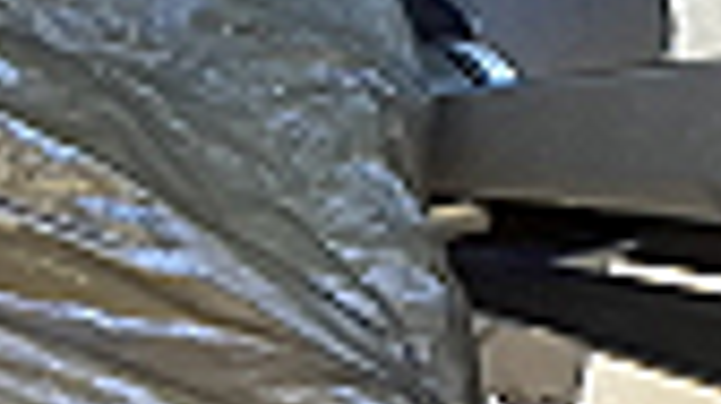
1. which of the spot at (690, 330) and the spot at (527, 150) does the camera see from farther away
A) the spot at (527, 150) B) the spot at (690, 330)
B) the spot at (690, 330)
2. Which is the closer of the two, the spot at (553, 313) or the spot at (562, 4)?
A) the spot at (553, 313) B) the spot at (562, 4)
A) the spot at (553, 313)
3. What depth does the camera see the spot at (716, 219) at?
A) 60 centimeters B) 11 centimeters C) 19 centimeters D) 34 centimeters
C) 19 centimeters
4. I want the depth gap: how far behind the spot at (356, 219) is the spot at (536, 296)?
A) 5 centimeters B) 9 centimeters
A) 5 centimeters
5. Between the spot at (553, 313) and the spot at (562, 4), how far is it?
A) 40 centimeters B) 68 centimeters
A) 40 centimeters
